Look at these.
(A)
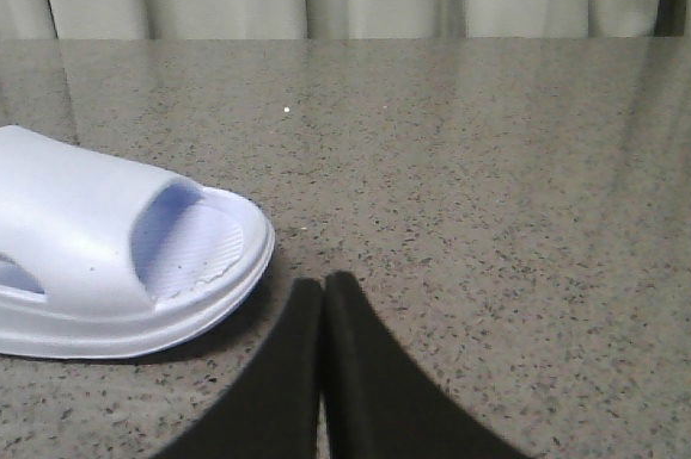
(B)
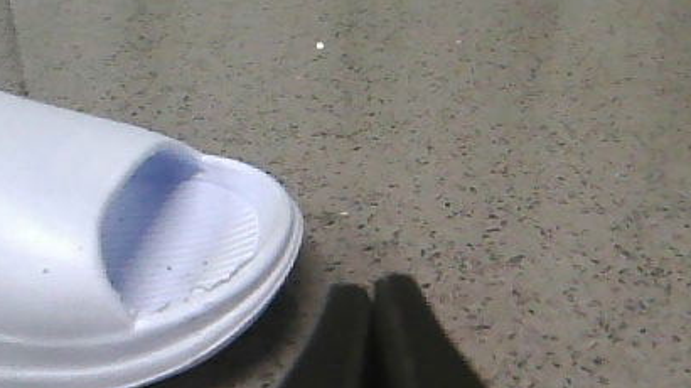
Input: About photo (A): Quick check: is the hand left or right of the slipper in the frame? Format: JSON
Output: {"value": "right"}
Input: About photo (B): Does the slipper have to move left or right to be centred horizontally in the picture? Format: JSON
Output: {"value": "right"}
